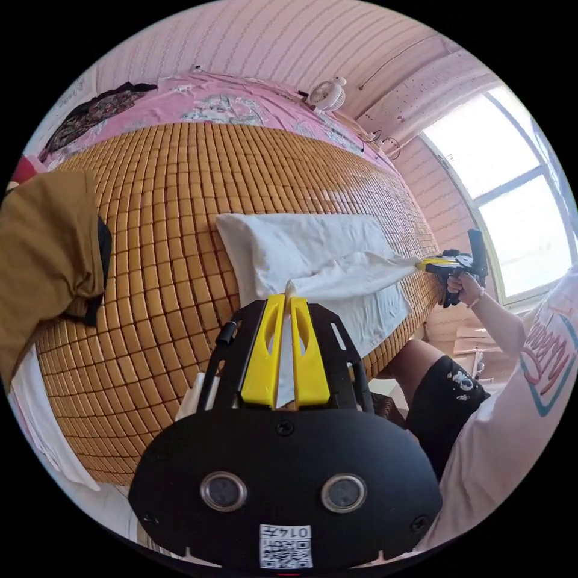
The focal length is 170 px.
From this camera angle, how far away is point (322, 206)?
1.289 ft

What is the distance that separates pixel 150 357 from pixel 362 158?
3.501ft

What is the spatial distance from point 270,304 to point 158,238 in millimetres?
237

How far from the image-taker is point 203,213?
9.85 inches

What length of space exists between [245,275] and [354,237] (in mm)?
303

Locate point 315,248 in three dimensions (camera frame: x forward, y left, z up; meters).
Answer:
(0.338, -0.049, 0.093)

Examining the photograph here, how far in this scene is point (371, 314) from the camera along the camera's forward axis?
1.213 feet

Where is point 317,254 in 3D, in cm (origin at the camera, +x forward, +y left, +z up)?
(33.6, -5.2, 8.0)

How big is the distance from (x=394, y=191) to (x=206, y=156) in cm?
87.8

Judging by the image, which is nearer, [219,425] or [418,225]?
[219,425]

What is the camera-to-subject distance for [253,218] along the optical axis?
0.282 metres

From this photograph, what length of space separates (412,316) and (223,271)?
1.841 ft

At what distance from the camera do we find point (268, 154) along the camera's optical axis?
36.0 cm

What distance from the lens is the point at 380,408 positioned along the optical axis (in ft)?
1.240

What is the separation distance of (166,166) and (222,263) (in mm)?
264

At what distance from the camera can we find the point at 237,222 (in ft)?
0.839

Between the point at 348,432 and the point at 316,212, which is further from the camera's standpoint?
the point at 316,212

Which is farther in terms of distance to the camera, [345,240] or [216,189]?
[345,240]

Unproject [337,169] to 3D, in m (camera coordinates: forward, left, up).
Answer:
(0.488, -0.160, 0.435)

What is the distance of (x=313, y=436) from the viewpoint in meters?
0.042

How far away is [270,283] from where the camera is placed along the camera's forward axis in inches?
10.38

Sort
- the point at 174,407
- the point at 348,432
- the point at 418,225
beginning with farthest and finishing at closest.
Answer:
the point at 418,225, the point at 174,407, the point at 348,432

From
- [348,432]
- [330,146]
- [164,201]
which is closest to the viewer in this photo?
[348,432]
